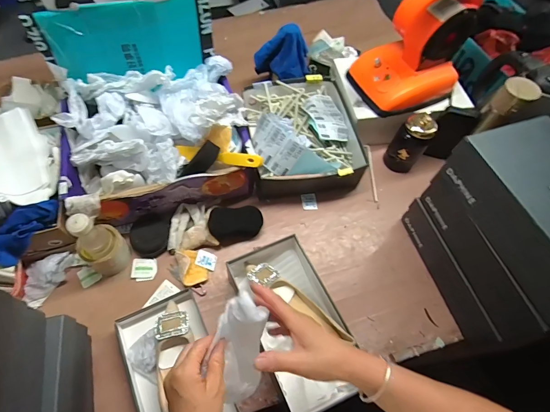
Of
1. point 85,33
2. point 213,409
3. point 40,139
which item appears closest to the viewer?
point 213,409

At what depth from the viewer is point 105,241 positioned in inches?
24.22

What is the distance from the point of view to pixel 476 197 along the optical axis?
573 millimetres

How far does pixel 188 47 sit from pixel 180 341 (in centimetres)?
61.9

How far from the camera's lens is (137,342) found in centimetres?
59.6

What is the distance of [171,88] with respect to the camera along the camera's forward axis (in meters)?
0.706

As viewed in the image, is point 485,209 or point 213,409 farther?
point 485,209

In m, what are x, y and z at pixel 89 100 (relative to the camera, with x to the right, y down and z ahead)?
(-0.423, -0.240, 0.696)

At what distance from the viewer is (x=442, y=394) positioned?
0.371 m

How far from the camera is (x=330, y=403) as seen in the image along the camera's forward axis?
534mm

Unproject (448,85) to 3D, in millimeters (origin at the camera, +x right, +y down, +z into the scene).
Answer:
(405, -286, 818)

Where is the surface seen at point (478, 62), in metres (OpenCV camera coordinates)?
(0.506, -0.360, 0.877)

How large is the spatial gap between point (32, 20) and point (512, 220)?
0.906 m

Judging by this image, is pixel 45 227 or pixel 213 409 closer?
pixel 213 409

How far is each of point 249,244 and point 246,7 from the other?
214.5 centimetres

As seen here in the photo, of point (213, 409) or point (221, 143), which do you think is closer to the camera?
point (213, 409)

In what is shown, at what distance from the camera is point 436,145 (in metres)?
0.822

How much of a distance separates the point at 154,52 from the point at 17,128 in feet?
1.213

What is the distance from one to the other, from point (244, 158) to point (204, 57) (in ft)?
0.913

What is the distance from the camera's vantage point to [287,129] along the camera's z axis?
747 millimetres

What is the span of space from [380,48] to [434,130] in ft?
0.745

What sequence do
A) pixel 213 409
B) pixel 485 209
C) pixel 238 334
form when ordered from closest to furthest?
pixel 213 409 < pixel 238 334 < pixel 485 209

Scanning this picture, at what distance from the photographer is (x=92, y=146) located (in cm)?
67.0
